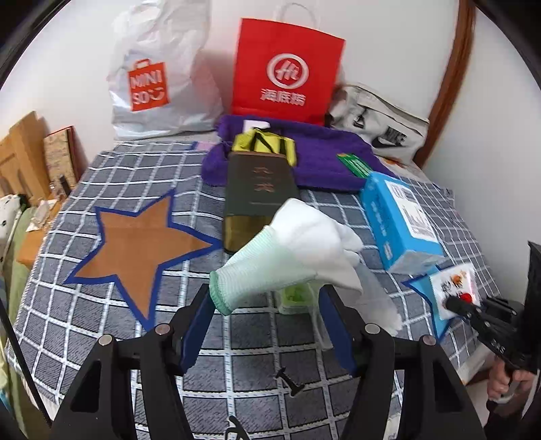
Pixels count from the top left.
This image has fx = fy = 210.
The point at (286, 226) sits 12 cm from the camera.
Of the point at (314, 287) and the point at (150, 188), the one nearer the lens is the point at (314, 287).
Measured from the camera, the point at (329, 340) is 18 cm away.
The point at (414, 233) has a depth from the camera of 22 cm.
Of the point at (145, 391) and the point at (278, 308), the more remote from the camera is the point at (278, 308).
